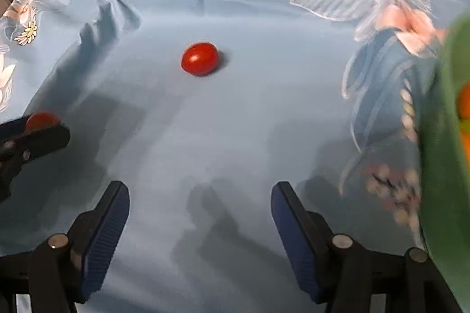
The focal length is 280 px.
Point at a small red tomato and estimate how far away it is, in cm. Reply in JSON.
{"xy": [200, 58], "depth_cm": 20.9}
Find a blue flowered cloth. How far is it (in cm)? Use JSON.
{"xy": [328, 10], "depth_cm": 20.8}
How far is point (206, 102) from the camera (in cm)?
20.5
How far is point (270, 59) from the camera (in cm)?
21.4
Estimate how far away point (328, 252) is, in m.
0.069
